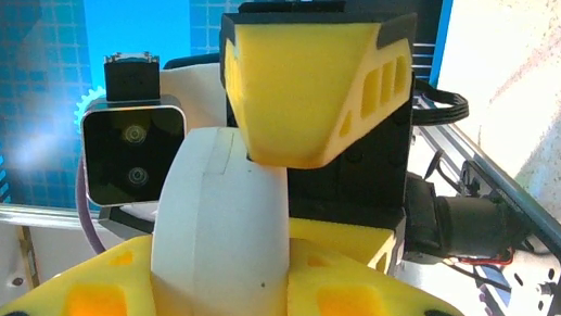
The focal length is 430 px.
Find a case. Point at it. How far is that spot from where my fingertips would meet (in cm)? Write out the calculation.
Where the fingertips would meet: pixel (224, 264), depth: about 9.3 cm
Case: pixel (217, 243), depth: about 7.4 cm
Ahead = object depth - fingertip depth = 7.4 - 9.3 = -1.9 cm
Right of the fingertips: about -0.2 cm
Down from the fingertips: about -1.1 cm
Total distance = sqrt(ahead^2 + right^2 + down^2) = sqrt((-1.9)^2 + (-0.2)^2 + (-1.1)^2) = 2.2 cm
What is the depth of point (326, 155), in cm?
8.6
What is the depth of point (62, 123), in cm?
84.1
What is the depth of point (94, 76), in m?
0.80
